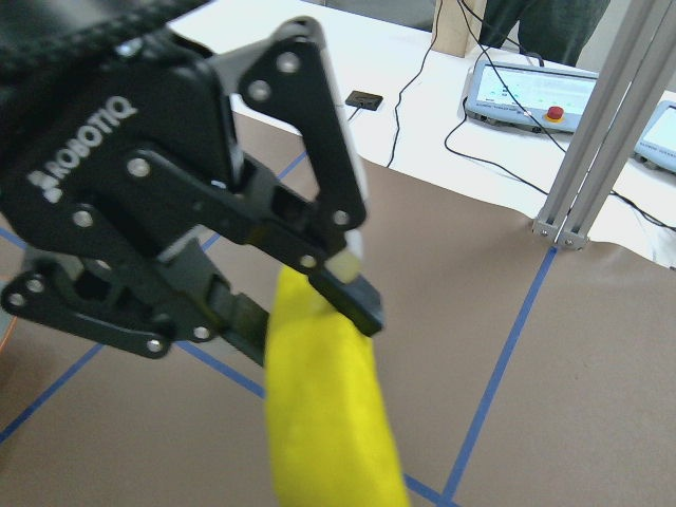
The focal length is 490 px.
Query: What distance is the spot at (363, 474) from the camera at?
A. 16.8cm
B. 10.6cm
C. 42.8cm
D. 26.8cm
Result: A
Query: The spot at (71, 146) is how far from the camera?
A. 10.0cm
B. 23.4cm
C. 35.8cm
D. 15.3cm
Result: D
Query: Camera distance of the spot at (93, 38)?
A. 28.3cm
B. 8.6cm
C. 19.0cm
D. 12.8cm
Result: D
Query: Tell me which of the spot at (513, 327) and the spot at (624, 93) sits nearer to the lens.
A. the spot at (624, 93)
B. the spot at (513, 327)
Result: A
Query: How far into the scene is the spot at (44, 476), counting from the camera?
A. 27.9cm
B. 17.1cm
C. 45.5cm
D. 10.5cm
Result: C
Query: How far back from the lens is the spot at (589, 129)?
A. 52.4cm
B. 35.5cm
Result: A
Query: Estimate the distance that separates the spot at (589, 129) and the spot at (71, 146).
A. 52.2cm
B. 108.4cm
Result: A
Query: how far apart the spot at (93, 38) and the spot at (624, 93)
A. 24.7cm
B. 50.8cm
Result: B
